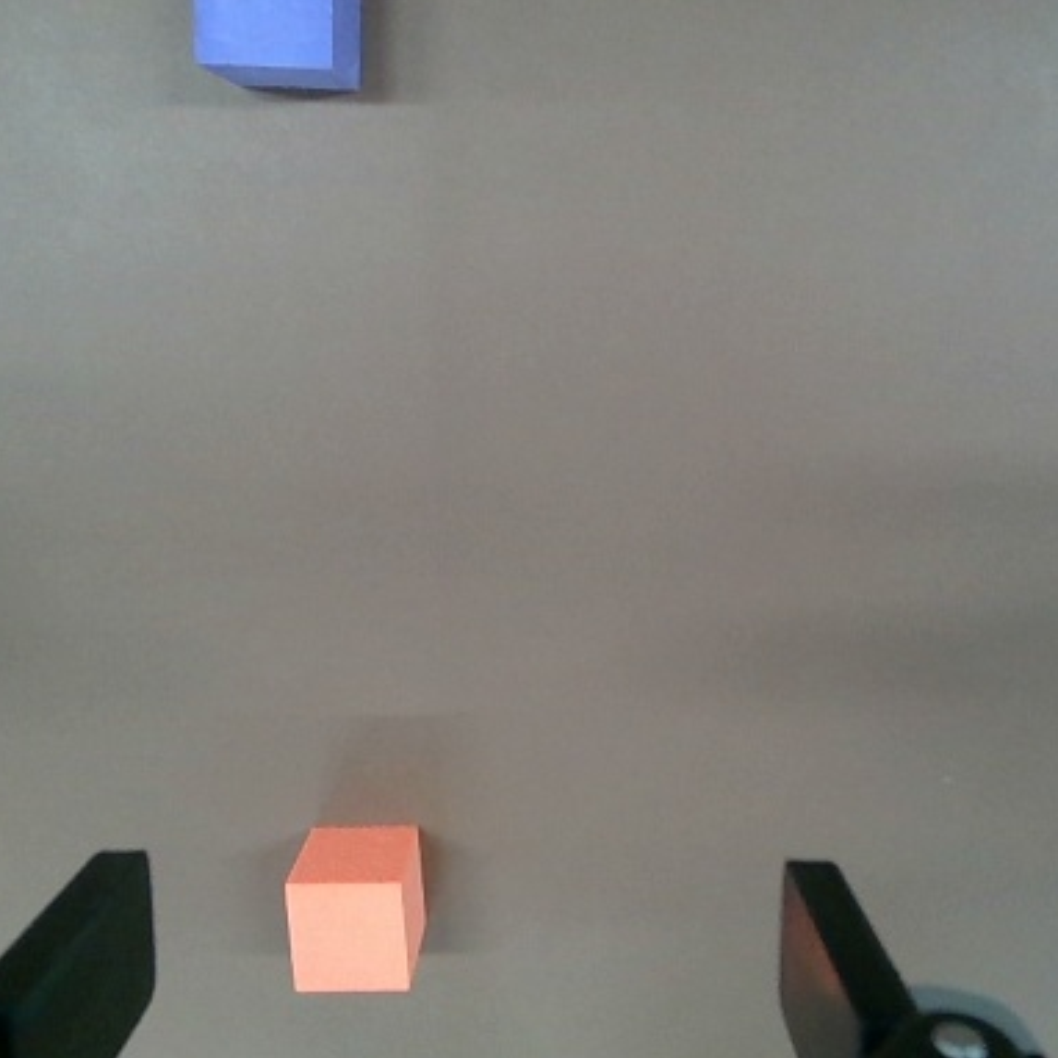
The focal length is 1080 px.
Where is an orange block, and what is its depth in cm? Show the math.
Location: (353, 909)
Endpoints: (354, 826), (354, 992)
Size in the image = 992 − 826 = 166 px
Actual size ≈ 8.4 cm
Distance from the camera = focal length × actual size / size in the image = 1080 × 8.4 / 166 = 54.7 cm
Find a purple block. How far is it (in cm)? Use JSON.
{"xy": [270, 1], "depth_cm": 45.4}
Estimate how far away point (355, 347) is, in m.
0.542
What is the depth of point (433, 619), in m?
0.572
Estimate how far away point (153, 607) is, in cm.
57.3
